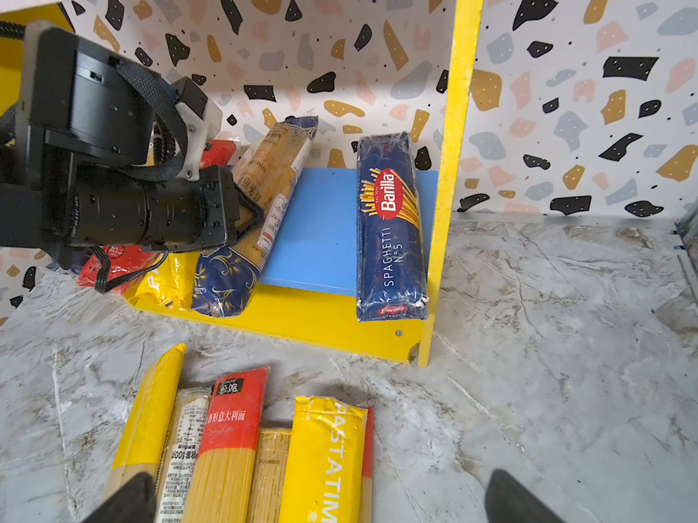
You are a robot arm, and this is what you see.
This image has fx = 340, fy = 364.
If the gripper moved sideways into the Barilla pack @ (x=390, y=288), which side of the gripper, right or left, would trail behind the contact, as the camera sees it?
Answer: Left
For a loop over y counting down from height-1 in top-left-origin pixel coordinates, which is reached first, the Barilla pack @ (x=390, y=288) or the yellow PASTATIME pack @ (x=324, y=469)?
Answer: The yellow PASTATIME pack
